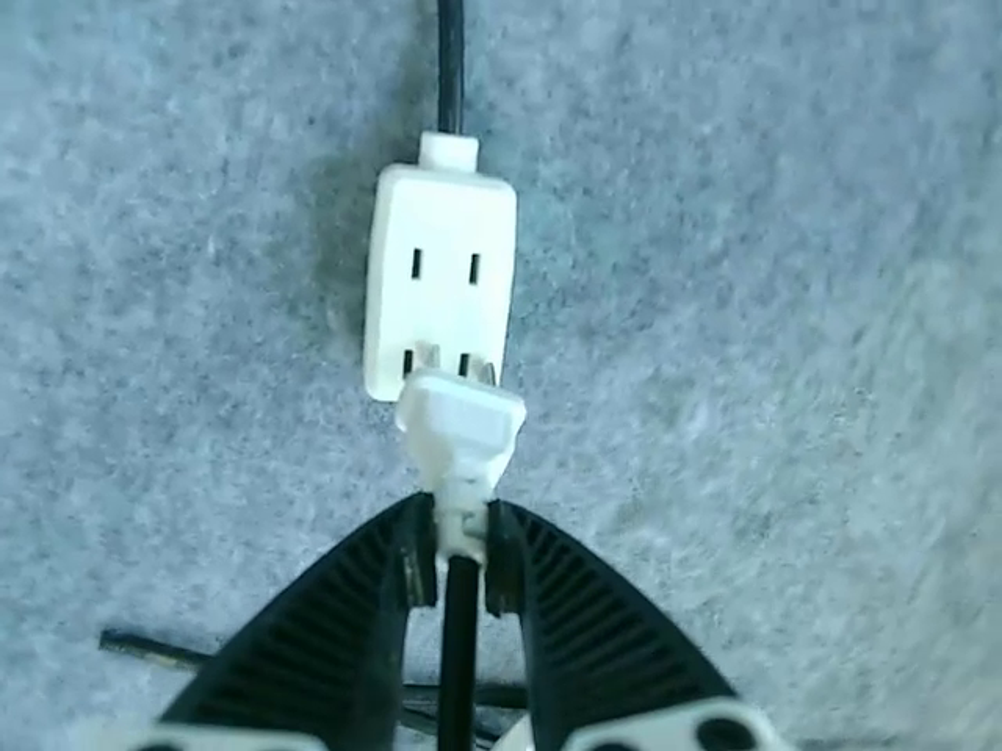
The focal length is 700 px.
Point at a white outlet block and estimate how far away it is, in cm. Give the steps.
Location: (440, 299)
Opposite edges: (369, 264), (512, 274)
Size in pixels = sqrt((512 - 369)^2 + (274 - 264)^2) = 143 px
Real size ≈ 3.5 cm
Distance = focal length * real size / size in pixels = 700 * 3.5 / 143 = 17.1 cm
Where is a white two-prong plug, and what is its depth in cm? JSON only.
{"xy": [457, 434], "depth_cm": 12.8}
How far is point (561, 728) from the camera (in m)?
0.08
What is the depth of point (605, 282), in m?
0.19
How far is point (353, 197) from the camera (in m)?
0.17
